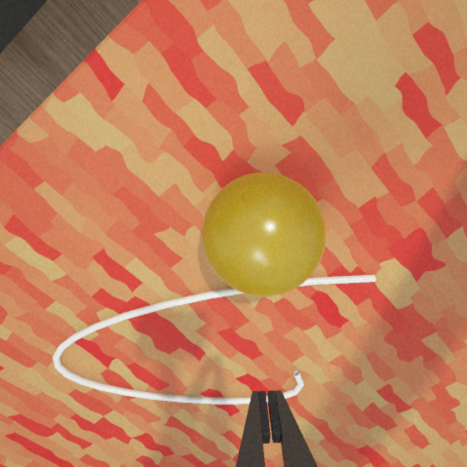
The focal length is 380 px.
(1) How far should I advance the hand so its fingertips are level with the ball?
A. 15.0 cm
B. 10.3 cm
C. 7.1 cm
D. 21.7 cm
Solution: C
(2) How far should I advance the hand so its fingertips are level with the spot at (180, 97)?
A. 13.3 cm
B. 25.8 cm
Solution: A
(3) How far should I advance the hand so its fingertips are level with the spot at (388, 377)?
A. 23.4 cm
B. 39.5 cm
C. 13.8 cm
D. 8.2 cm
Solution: C
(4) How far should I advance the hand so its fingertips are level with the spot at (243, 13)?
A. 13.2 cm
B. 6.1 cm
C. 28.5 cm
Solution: A
